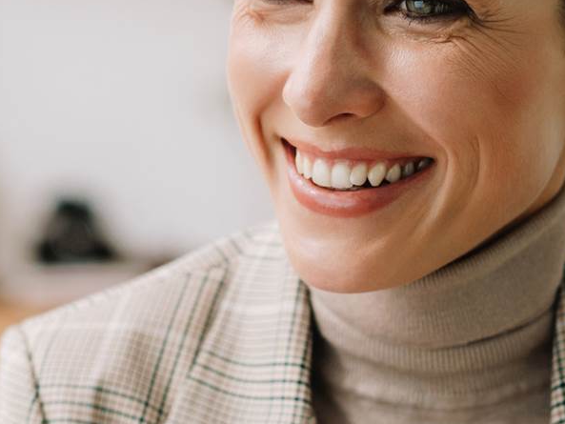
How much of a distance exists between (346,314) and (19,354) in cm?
25

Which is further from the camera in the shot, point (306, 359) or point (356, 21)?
point (306, 359)

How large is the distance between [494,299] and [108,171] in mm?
2609

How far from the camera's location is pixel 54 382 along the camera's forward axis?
107 centimetres

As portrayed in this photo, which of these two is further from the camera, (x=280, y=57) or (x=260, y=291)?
(x=260, y=291)

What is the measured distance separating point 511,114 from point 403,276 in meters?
0.13

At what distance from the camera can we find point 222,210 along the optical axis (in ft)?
11.9

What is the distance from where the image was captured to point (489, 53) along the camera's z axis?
92 centimetres

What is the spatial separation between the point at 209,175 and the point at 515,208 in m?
2.66

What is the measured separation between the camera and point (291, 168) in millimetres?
985

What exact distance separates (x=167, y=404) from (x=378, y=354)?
0.16 m

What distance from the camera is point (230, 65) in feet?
3.23

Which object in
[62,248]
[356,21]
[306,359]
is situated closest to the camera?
[356,21]

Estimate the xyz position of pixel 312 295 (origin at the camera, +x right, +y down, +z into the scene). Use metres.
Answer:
(0.02, 0.06, 1.10)

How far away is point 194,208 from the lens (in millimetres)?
3624

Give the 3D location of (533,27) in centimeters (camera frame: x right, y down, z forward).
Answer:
(16, -12, 94)

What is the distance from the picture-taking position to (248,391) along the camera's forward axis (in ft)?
3.57

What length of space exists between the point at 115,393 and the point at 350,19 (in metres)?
0.35

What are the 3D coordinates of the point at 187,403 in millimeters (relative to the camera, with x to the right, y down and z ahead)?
(-72, 144, 1081)

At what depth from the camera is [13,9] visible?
139 inches

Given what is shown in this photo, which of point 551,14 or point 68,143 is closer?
point 551,14

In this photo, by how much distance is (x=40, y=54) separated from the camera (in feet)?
11.6

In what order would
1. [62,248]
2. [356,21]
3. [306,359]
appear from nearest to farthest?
1. [356,21]
2. [306,359]
3. [62,248]
